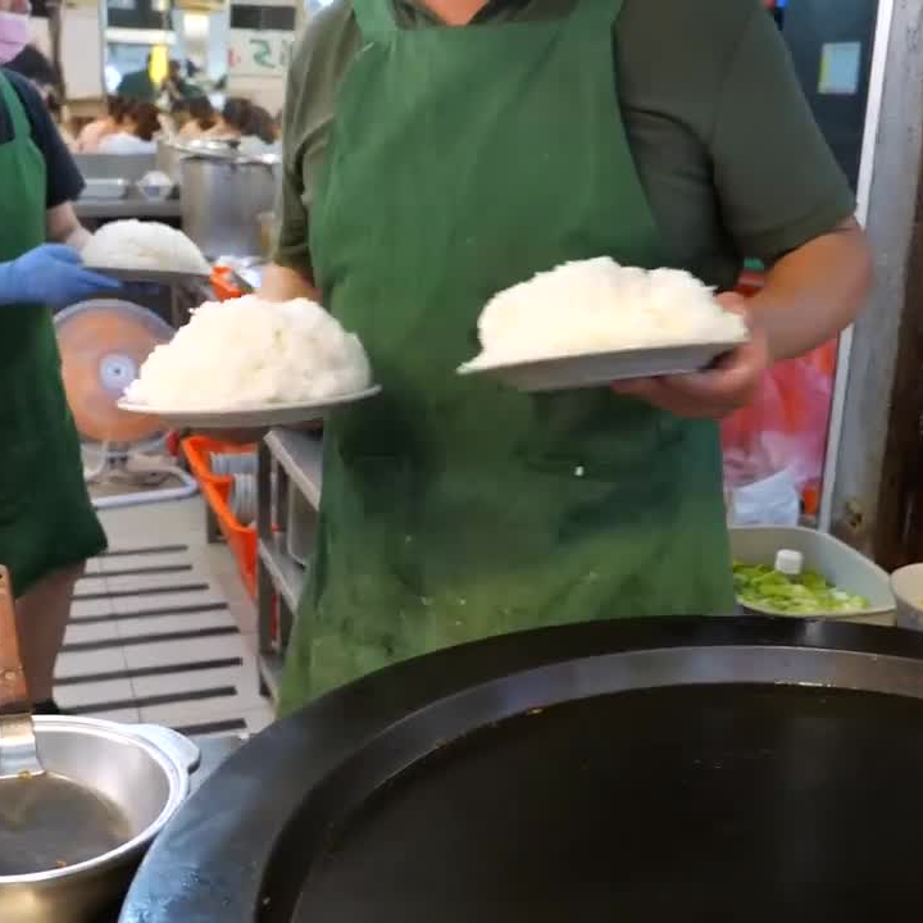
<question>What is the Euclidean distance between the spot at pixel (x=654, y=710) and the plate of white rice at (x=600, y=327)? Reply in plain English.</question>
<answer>The distance is about 0.3 m.</answer>
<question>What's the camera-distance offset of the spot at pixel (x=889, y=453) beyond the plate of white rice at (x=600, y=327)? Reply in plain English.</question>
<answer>The spot at pixel (x=889, y=453) sits 1.0 m further back.</answer>
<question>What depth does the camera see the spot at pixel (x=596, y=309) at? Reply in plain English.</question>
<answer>The camera is 1.3 m from the spot at pixel (x=596, y=309).</answer>
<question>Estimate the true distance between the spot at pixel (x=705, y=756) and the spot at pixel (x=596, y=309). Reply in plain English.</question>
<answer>roughly 0.3 m</answer>
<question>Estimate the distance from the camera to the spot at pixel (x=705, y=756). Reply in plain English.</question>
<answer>Around 1.2 m.</answer>
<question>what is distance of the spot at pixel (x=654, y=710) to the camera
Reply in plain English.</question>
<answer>1.2 m, roughly.</answer>
